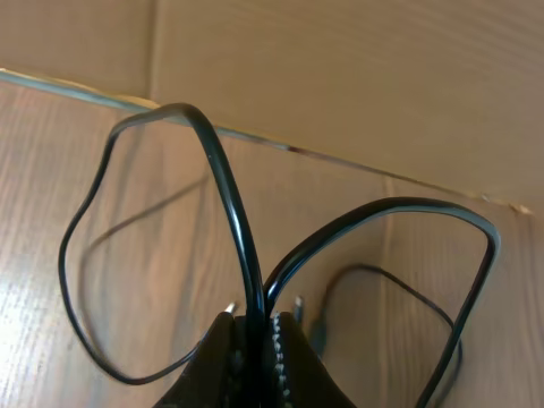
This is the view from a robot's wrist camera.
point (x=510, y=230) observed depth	45.8 centimeters.
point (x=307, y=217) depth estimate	36.4 centimeters.
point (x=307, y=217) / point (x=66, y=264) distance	21.6 centimeters.
